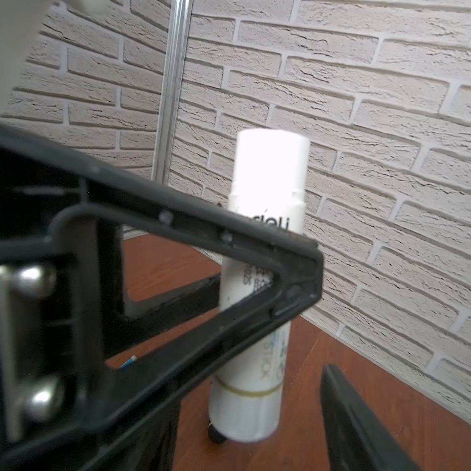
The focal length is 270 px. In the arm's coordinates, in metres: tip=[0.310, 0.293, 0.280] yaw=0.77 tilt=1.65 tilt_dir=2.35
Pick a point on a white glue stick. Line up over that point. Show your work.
White glue stick: at (267, 197)
Going straight down, the gripper lands at: (246, 380)
Offset right in the picture ≈ -0.008 m (measured in the arm's xy plane; from this camera angle, the point appears right of the landing spot)
Offset up in the picture ≈ 0.005 m
Picture right, in the arm's axes = (cos(yaw), sin(yaw)) = (cos(0.77), sin(0.77)) = (0.718, 0.696)
Picture up, in the arm's axes = (-sin(yaw), cos(yaw)) = (-0.696, 0.718)
Move = offset right × picture right + offset up × picture up = -0.008 × (0.718, 0.696) + 0.005 × (-0.696, 0.718) = (-0.009, -0.002) m
Goal = tip + move = (0.310, 0.293) + (-0.009, -0.002) = (0.301, 0.291) m
Length of the move = √((-0.009)² + (-0.002)²) = 0.009 m
Lined up before the move (within 0.02 m)? 0.009 < 0.02, so yes
